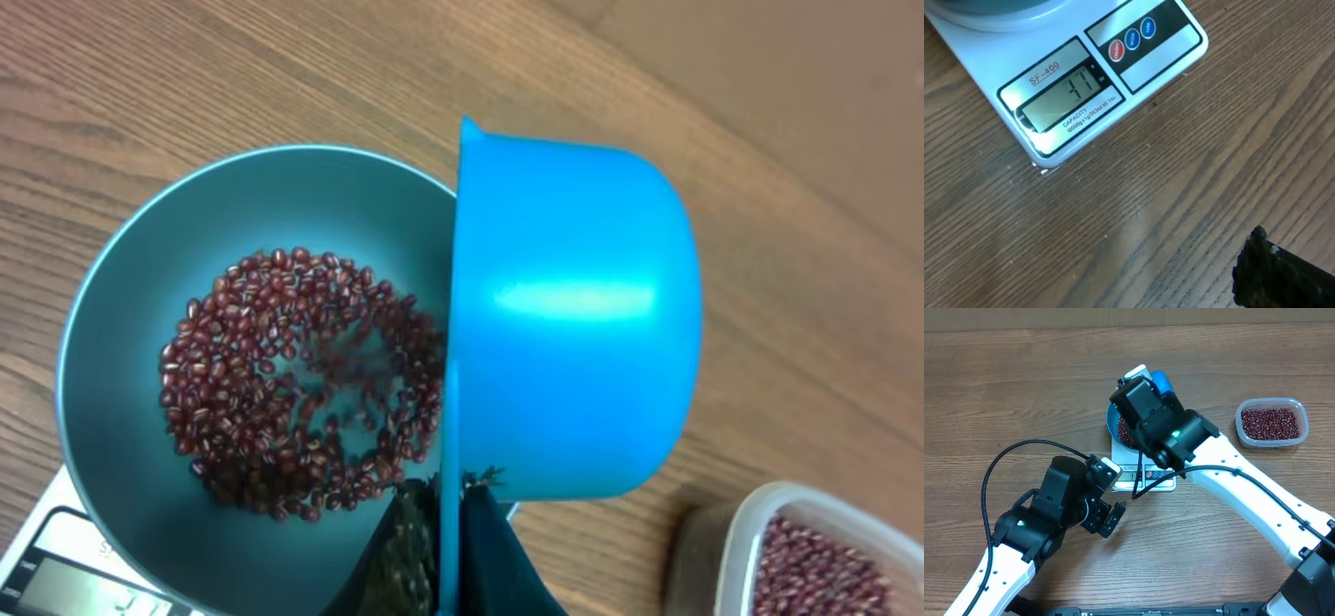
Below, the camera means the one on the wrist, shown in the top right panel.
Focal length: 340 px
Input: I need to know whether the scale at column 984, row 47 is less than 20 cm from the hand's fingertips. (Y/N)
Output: Y
